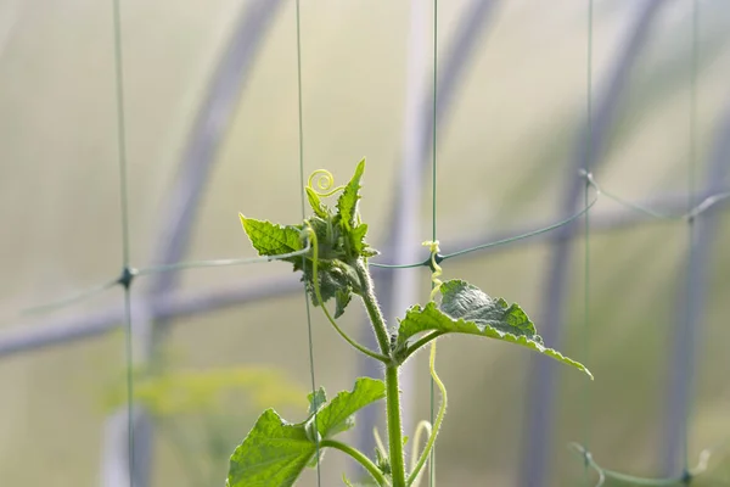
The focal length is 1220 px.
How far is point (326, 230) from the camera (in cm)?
51.9
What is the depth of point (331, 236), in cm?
51.8
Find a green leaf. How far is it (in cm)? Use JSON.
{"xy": [477, 319], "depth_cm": 52.0}
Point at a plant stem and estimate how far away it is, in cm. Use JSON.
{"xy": [374, 308], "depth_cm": 51.9}
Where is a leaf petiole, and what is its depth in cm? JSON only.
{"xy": [420, 345], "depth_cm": 52.0}
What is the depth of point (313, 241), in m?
0.508
